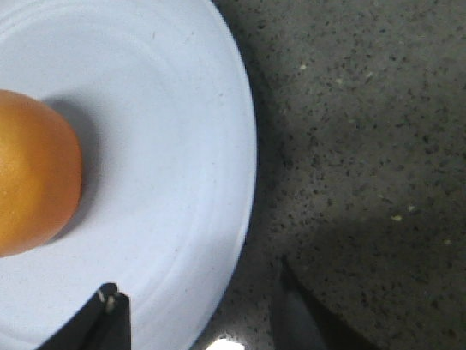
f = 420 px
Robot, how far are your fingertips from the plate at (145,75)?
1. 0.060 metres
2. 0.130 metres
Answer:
2
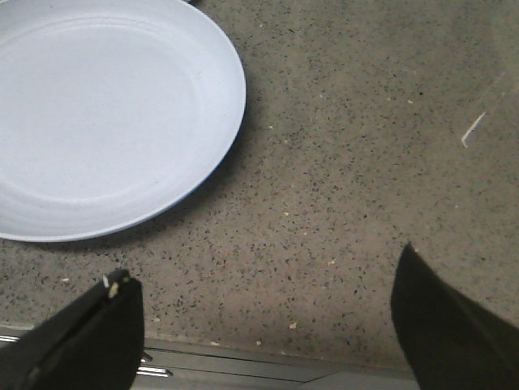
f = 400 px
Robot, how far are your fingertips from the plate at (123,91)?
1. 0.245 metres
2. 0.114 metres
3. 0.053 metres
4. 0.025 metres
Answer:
1
